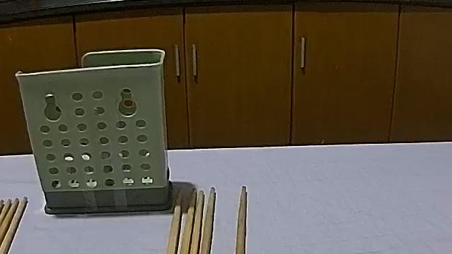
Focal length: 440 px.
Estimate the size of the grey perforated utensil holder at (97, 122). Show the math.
Actual size ≈ 16.1 cm
Opposite edges: (90, 53), (98, 212)
Size in the image = sqrt((98 - 90)^2 + (212 - 53)^2) = 159 px
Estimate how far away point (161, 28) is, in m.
1.479
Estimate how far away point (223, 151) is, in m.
0.564
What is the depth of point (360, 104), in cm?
170.2
